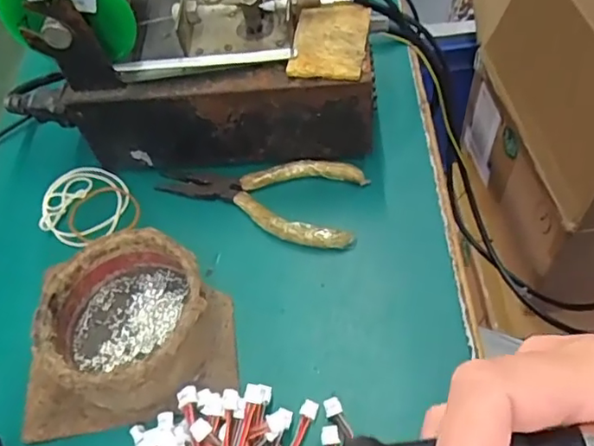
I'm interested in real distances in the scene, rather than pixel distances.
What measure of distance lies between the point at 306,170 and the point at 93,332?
156 mm

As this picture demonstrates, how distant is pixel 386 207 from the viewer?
35.6 centimetres

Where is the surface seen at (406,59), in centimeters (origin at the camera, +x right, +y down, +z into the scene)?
(8.1, -12.2, 42.3)

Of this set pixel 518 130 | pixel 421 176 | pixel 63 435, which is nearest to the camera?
pixel 63 435

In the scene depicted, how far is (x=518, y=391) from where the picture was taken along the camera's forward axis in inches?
5.57

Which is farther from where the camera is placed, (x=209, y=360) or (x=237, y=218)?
(x=237, y=218)

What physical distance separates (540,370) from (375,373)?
0.159 metres

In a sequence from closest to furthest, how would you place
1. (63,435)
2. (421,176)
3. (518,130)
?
(63,435) < (421,176) < (518,130)

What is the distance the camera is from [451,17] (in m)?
1.007

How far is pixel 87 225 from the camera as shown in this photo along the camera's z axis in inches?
14.42

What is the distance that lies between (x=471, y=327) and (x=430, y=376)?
3.6cm

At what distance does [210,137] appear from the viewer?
0.357 meters

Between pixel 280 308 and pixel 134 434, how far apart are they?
0.096 m

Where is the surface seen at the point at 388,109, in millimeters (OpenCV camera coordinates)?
(65, -80, 405)

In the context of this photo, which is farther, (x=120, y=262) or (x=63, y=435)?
(x=120, y=262)

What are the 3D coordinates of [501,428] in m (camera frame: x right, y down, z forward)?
(0.048, 0.048, 0.138)

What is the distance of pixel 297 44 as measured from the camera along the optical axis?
0.330 m

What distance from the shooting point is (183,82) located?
0.329m

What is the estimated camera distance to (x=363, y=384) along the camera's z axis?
299 mm

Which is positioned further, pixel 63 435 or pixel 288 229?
pixel 288 229

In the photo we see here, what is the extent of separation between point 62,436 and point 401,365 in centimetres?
17.4

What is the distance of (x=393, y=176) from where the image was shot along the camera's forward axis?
1.207 ft

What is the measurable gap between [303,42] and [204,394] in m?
0.199
